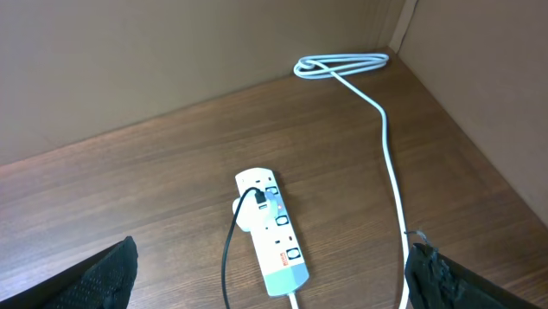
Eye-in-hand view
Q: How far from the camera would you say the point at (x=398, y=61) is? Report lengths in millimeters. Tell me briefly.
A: The depth of the point at (x=398, y=61) is 636 mm.
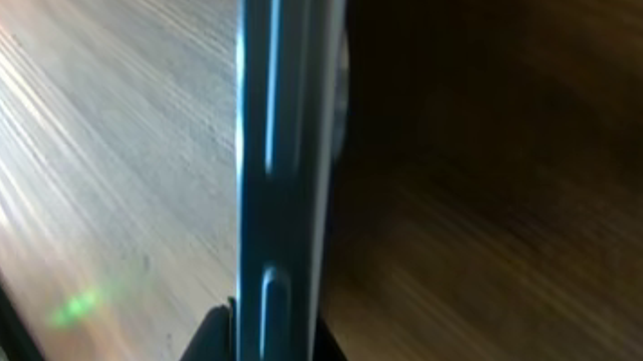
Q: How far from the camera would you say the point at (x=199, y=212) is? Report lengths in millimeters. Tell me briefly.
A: The depth of the point at (x=199, y=212) is 158 mm.
